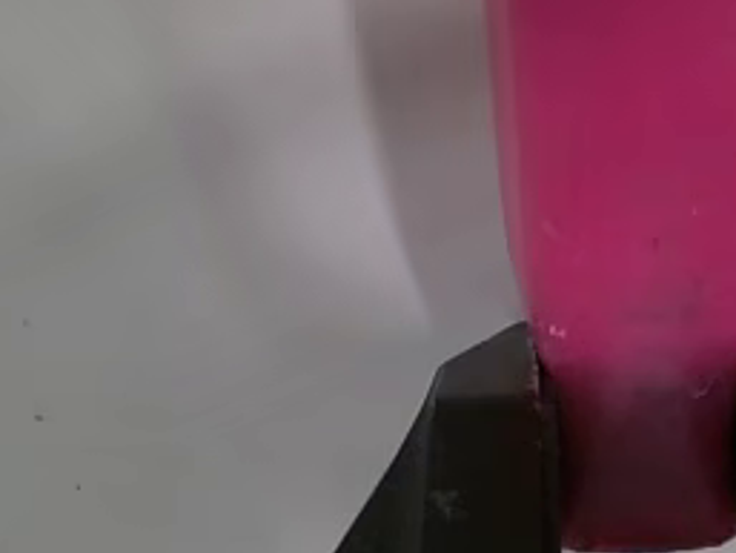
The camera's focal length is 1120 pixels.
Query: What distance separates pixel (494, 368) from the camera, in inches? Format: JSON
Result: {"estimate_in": 3.1}
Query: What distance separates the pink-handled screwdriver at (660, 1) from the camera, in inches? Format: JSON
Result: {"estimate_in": 2.6}
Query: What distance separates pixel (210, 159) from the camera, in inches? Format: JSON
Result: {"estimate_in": 3.9}
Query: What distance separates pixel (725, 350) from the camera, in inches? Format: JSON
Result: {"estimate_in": 3.1}
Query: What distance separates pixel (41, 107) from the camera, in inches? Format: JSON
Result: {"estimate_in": 3.8}
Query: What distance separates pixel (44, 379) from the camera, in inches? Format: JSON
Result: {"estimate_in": 4.4}
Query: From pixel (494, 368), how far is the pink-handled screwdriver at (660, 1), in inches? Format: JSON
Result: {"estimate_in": 1.1}
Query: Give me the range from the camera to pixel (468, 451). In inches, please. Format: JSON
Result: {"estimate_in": 2.8}
